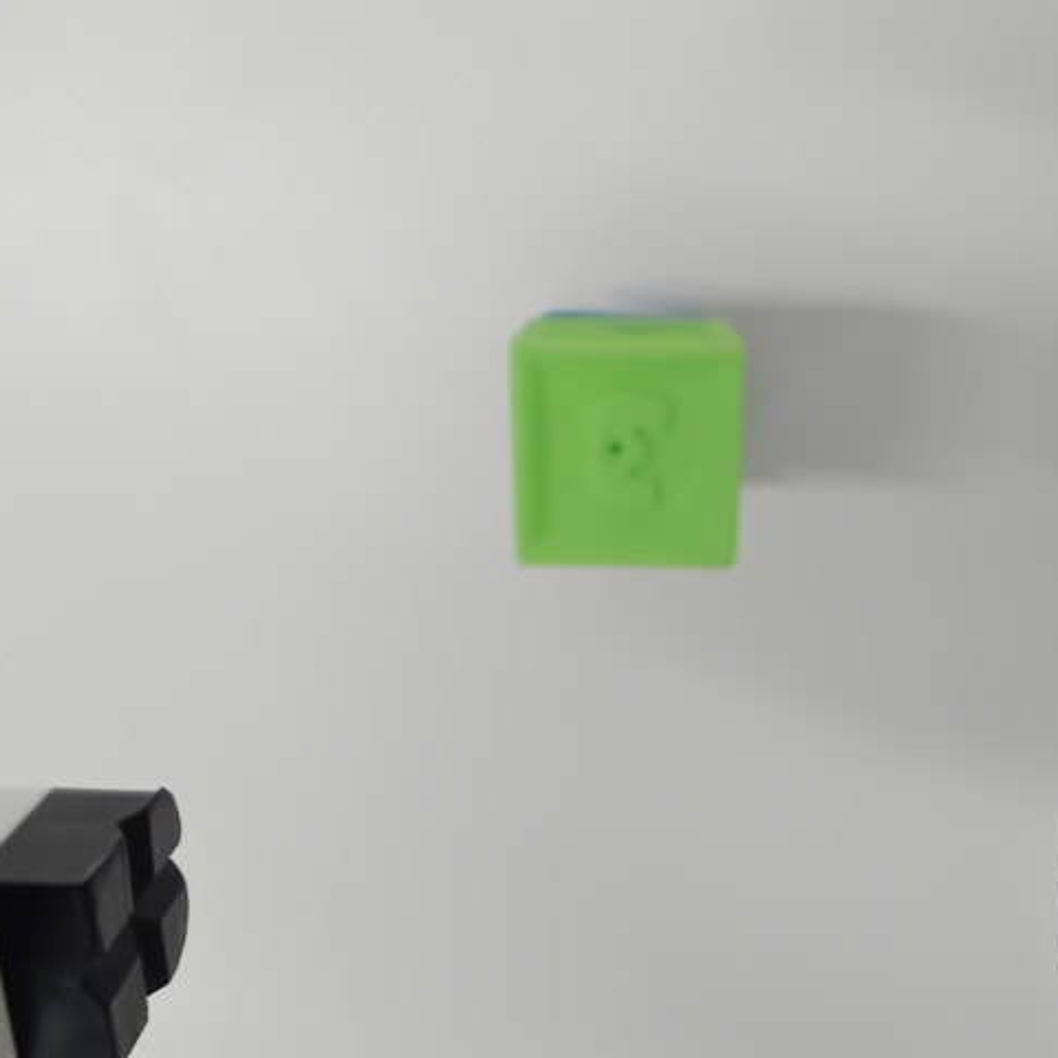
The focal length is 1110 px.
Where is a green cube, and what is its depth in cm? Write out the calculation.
Location: (627, 402)
Opposite edges: (514, 440), (741, 440)
Size in the image = 741 − 514 = 227 px
Real size ≈ 5.3 cm
Depth = focal length × real size ÷ size in the image = 1110 × 5.3 ÷ 227 = 25.9 cm
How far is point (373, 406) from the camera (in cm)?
36.3
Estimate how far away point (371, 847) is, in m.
0.409
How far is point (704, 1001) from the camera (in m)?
0.428
